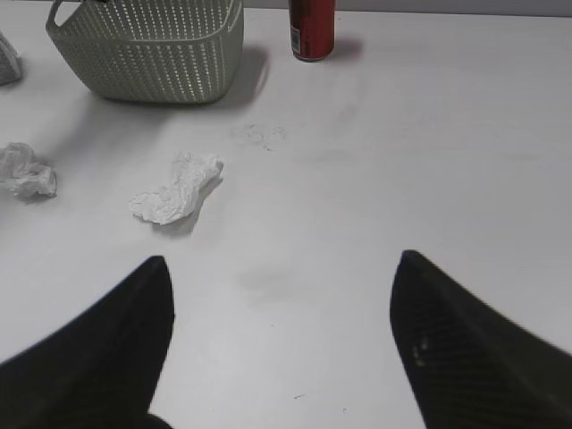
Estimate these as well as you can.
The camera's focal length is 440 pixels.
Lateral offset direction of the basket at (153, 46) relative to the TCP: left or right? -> Left
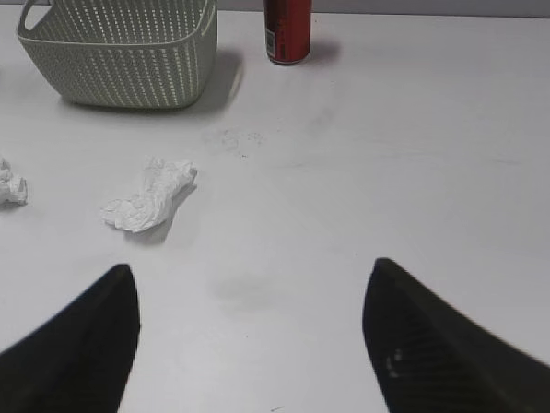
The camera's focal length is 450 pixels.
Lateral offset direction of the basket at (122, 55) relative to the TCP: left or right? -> Left
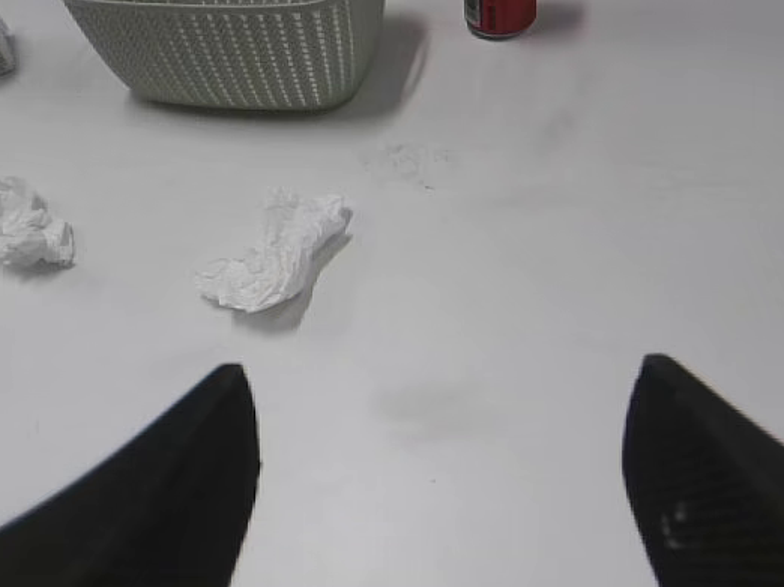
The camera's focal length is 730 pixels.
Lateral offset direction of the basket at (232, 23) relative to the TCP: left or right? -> Left
